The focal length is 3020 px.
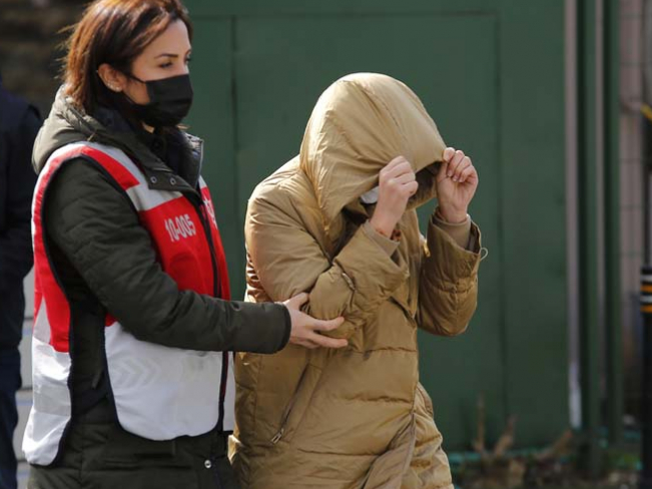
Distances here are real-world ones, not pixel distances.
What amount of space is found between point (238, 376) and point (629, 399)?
335 inches

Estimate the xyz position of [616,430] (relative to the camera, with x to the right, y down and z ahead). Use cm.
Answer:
(136, 87, 1411)

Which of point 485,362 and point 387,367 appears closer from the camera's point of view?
point 387,367

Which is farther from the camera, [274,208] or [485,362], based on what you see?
[485,362]

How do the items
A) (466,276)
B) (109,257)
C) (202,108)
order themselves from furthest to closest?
(202,108)
(466,276)
(109,257)

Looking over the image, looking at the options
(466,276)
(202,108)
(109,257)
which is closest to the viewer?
(109,257)

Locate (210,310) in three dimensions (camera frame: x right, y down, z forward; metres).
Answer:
(-0.23, 0.13, 6.03)

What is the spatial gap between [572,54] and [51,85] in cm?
315

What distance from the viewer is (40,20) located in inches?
609

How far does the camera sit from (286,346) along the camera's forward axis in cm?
649

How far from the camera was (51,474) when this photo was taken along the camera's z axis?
19.9ft

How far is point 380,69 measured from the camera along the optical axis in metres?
13.2

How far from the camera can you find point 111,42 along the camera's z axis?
614 centimetres

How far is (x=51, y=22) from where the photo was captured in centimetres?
1549

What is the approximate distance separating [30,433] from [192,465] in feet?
1.12

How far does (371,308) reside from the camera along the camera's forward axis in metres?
6.41

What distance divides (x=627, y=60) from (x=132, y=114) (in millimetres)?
9105

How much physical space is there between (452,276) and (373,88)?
1.94 ft

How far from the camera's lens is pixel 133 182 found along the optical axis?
20.0 ft

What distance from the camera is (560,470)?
546 inches

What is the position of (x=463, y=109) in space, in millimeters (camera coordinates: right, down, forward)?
(611, -599, 13414)

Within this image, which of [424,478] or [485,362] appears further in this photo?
[485,362]

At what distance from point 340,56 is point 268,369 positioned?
6.65 m
